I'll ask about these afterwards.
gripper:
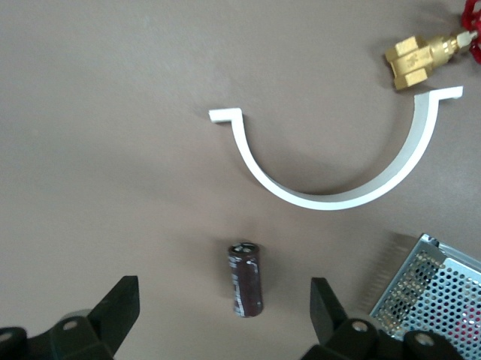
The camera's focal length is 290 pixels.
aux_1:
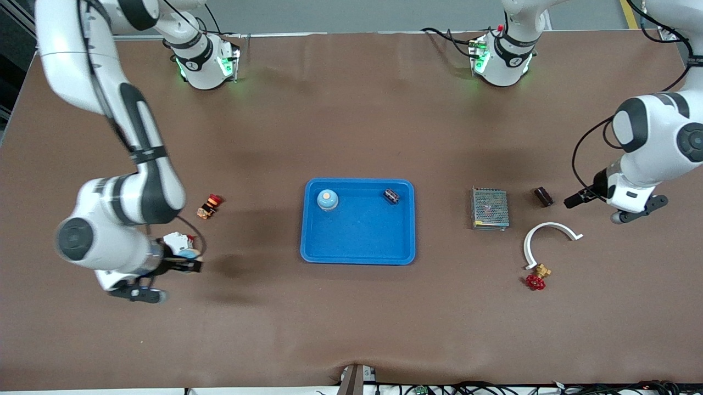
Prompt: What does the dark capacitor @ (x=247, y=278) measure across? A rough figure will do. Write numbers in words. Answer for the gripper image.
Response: one inch

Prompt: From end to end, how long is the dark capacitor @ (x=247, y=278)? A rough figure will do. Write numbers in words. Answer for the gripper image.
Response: three inches

